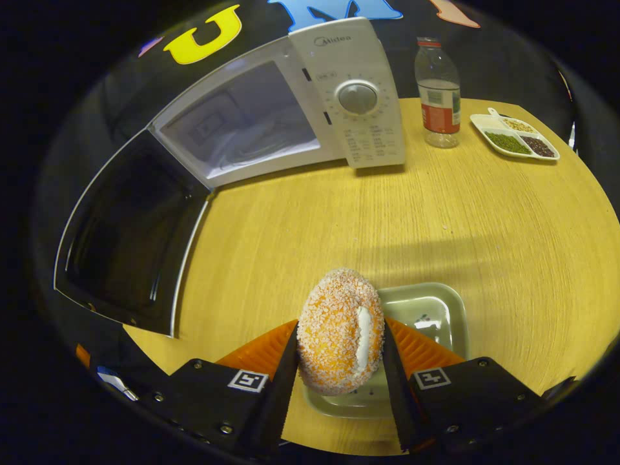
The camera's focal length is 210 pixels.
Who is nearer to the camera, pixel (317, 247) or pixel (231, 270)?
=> Pixel (317, 247)
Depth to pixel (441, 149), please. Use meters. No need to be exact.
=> 0.25 m
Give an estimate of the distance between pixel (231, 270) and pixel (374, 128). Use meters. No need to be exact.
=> 0.29 m
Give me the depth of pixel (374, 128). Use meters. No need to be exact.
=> 0.20 m
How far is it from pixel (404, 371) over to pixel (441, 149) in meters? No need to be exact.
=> 0.33 m
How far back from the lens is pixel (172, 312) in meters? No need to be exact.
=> 0.28 m
